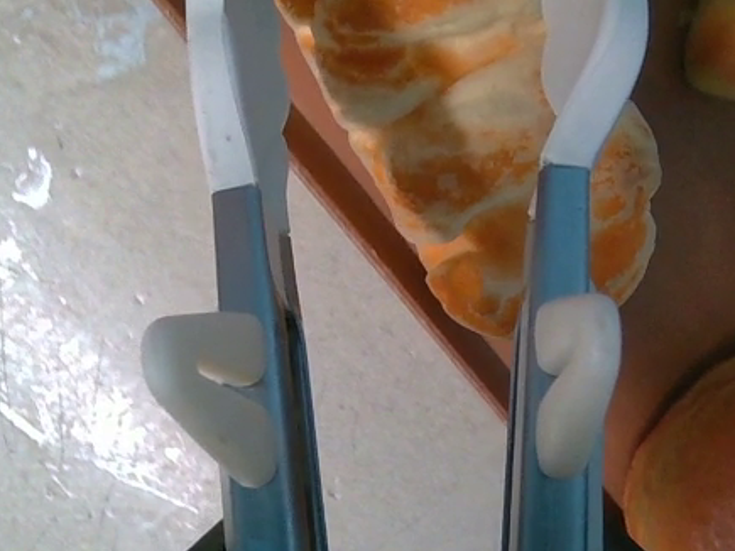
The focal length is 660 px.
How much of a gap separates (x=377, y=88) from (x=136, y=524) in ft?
0.487

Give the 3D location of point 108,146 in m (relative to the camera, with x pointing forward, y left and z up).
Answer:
(0.175, 0.066, 0.033)

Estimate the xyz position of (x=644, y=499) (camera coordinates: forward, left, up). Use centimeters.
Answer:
(18.2, -8.0, -6.4)

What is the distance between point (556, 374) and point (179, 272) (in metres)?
0.131

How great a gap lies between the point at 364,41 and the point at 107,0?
0.078 m

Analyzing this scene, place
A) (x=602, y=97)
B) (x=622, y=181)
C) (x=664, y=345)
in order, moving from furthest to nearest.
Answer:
(x=664, y=345) → (x=622, y=181) → (x=602, y=97)

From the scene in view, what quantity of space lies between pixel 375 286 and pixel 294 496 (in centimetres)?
11.3

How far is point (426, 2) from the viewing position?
0.123 metres

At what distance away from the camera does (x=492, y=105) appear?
12.8cm

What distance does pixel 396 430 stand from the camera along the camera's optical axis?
0.647 ft

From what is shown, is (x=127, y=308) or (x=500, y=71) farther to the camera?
(x=127, y=308)

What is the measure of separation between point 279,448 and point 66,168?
127 millimetres

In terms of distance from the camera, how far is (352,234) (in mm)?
170

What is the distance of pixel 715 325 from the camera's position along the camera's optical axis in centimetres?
19.2

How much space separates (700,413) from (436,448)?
7.6cm

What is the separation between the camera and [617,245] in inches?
4.80

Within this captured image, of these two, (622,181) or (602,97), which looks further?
(622,181)

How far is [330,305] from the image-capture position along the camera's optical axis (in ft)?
0.615

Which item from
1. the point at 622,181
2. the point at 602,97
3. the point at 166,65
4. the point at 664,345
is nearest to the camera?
the point at 602,97

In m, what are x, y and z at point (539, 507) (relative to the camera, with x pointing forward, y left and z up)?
(0.072, -0.019, -0.026)

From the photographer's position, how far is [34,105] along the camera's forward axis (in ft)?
0.563

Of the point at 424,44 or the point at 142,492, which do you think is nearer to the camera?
the point at 424,44

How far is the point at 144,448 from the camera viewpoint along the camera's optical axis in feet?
0.633
